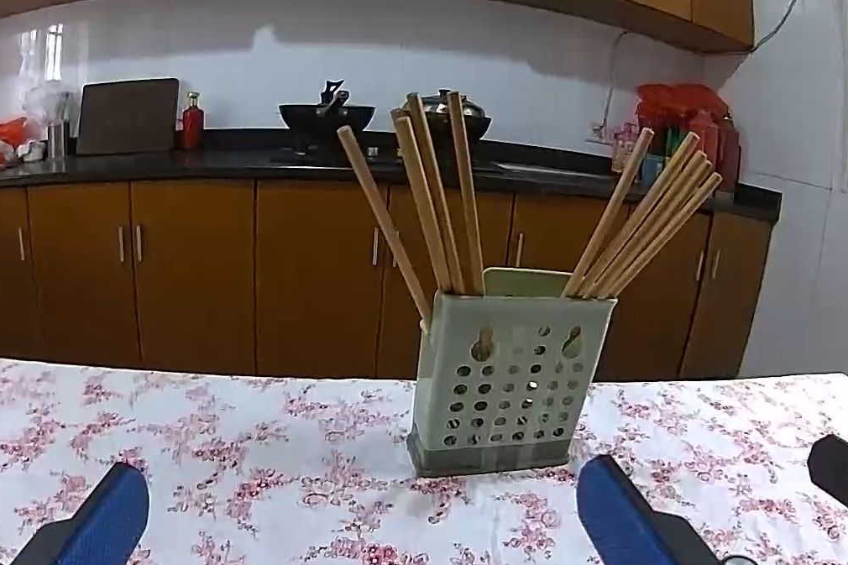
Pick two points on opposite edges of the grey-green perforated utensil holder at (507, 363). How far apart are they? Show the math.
Actual size ≈ 15.6 cm
Edges: (497, 471), (525, 269)
Size in pixels = √((525 − 497)² + (471 − 269)²) = 204 px
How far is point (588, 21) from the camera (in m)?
1.79
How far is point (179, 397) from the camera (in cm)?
44.1
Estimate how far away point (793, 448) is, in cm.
39.0
